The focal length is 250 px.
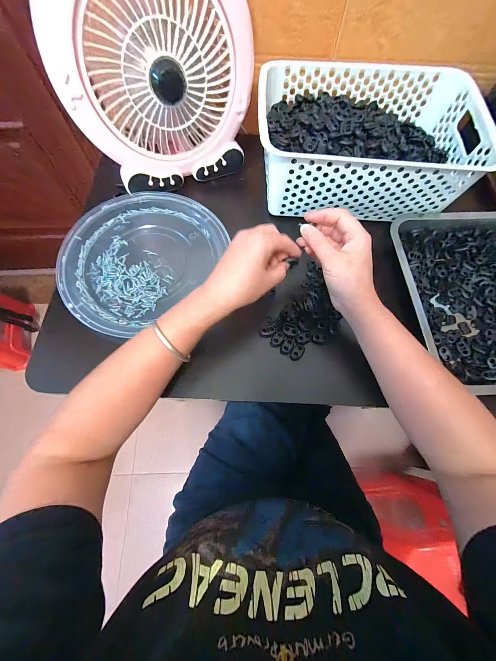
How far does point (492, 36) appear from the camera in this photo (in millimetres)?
413

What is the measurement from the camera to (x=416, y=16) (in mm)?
392

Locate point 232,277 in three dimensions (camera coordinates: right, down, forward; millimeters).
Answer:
(-16, -55, 261)

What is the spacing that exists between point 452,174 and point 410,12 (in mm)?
289

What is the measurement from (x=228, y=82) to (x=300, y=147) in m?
0.139

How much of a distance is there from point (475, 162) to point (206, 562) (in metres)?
0.575

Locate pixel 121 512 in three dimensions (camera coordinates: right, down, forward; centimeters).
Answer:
(-45.0, 64.6, 90.0)

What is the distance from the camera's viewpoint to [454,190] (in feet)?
1.150

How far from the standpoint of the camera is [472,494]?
244 mm

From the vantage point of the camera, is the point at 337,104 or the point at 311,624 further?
the point at 337,104

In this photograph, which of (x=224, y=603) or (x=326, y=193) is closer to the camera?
(x=224, y=603)

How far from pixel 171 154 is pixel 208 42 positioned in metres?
0.136

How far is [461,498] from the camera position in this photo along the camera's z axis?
248mm

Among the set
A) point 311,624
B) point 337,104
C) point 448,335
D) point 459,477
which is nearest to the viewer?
point 311,624

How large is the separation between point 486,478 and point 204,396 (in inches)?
11.95

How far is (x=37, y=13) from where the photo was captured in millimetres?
258

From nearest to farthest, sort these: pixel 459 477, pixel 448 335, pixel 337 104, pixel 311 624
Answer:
pixel 311 624 < pixel 459 477 < pixel 448 335 < pixel 337 104

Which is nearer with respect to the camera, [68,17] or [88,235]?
[68,17]

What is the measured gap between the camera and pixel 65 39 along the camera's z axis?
271 millimetres

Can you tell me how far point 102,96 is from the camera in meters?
0.315

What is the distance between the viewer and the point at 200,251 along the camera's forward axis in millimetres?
384

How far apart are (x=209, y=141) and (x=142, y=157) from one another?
0.108m

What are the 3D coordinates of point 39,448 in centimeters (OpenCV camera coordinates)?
(-17.7, 10.0, 21.6)
